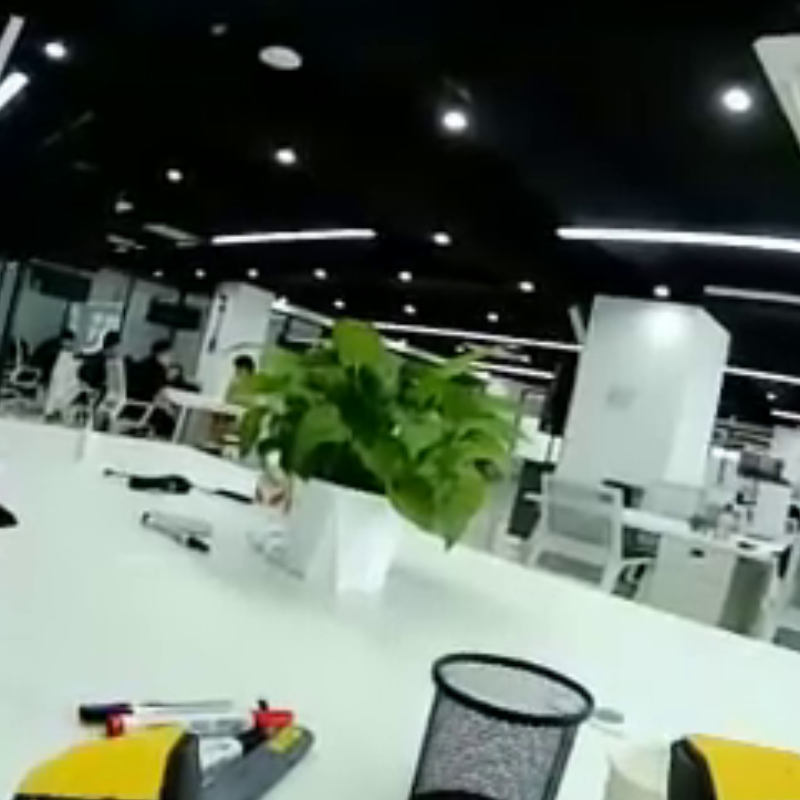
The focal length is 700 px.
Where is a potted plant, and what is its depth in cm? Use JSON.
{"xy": [370, 429], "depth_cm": 79.8}
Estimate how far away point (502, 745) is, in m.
0.322
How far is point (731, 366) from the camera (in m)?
5.603
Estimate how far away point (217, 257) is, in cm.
530.8
